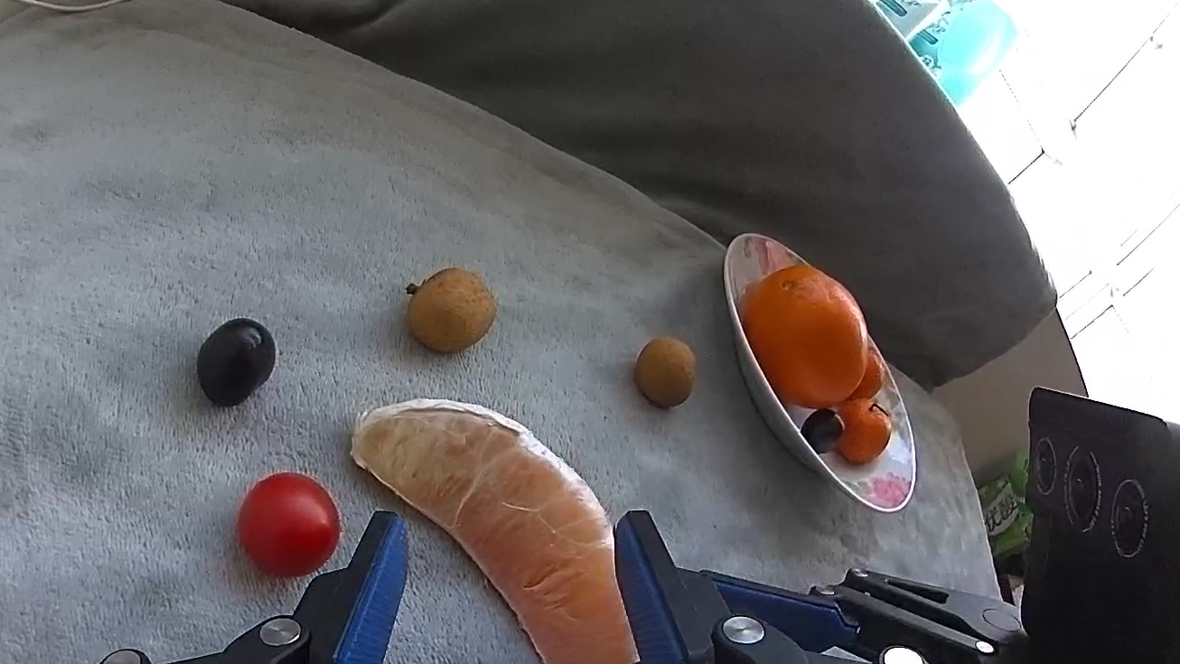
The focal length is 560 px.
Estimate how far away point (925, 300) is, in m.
0.389
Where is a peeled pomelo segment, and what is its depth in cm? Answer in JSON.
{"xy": [515, 514], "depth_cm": 14.8}
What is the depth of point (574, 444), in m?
0.191
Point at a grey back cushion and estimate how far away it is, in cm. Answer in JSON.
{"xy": [614, 35], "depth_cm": 26.5}
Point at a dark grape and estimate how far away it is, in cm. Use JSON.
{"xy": [237, 360], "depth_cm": 13.0}
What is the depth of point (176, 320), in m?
0.138
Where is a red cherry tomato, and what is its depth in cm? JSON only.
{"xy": [289, 523], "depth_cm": 11.5}
